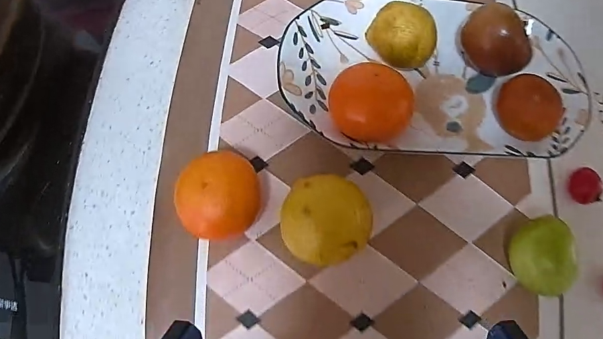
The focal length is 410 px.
(1) Which is closest to the camera between the yellow fruit located at [326, 217] and the patterned oval plate located at [322, 42]?
Solution: The yellow fruit.
(2) For my lab report, what is the width of the yellow fruit located at [326, 217]? No need to be exact.
Solution: Roughly 6 cm.
(3) What's the distance to the black cooktop located at [10, 220] from the camera position? No need to be exact.
Solution: Roughly 30 cm.
